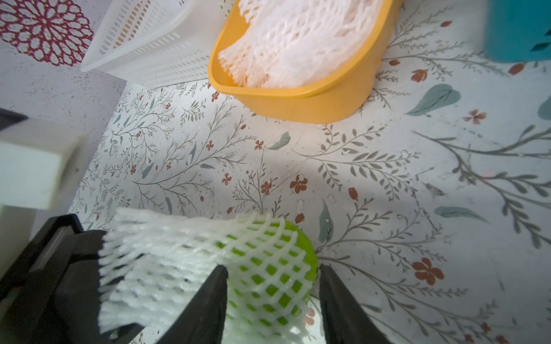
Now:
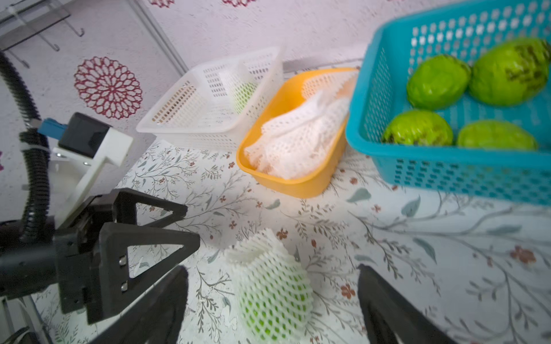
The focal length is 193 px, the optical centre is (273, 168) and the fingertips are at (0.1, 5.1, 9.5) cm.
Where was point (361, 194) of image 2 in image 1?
[438, 97]
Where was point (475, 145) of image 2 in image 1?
out of view
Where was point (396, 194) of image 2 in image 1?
[520, 80]
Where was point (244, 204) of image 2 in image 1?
[239, 148]
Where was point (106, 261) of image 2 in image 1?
out of view
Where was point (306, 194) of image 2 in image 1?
[333, 116]
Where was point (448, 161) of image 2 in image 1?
out of view
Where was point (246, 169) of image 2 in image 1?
[227, 88]
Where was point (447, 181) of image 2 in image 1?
out of view
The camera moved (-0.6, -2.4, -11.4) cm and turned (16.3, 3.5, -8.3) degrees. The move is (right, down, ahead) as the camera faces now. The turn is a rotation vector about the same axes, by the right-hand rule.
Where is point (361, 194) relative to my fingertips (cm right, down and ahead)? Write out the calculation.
In image 1: (438, 97)
Lens distortion: small
Without the rotation = (438, 97) rotated by (-16.3, -3.5, 8.3) degrees = (416, 178)
Shift in x = 416 − 361 = 55 px
Pixels from centre = 416 − 273 = 143 px
Depth = (focal length × move right − pixels from centre × move ahead) ÷ shift = (193 × (-0.6) − 143 × (-11.4)) ÷ 55 = (-115.8 − (-1630.2)) ÷ 55 = 1514.4 ÷ 55 = 27.5 cm
Right of the camera ≈ 12.6 cm
Down from the camera ≈ 3.5 cm
From the fingertips = (right, down, depth) − fingertips = (12.6, 3.5, 27.5) − (0.1, 5.1, 9.5) = (12.5, -1.6, 18.0) cm
Would closing now pinch that exact spot? no
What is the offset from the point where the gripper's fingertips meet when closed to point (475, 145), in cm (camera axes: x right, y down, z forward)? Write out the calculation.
In image 1: out of view, so can't triangulate
Estimated depth ≈ 19.8 cm
Right of the camera ≈ 20.8 cm
Down from the camera ≈ -2.2 cm
From the fingertips = (right, down, depth) − fingertips = (20.8, -2.2, 19.8) − (0.1, 5.1, 9.5) = (20.7, -7.3, 10.3) cm
Would closing now pinch that exact spot? no
